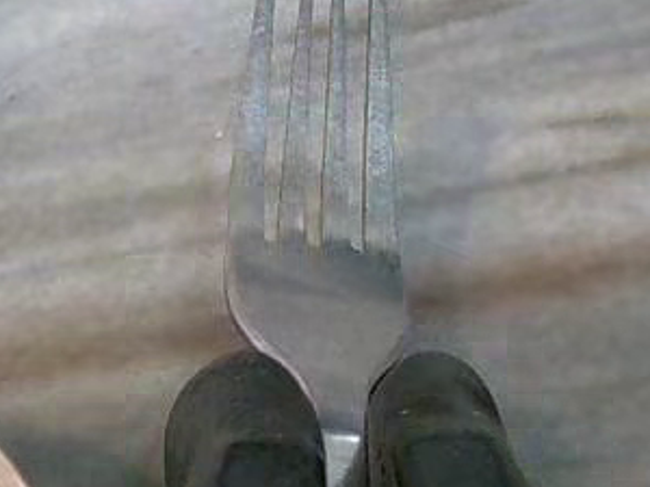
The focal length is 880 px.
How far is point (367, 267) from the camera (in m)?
0.127
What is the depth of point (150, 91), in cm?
17.0
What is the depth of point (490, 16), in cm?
15.6
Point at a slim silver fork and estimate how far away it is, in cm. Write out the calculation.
Location: (315, 282)
Edges: (230, 224), (395, 213)
Span in the image = √((395 - 230)² + (224 - 213)²) = 165 px
Physical span ≈ 2.5 cm
Distance from the camera = focal length × physical span / span in the image = 880 × 2.5 / 165 = 13.3 cm
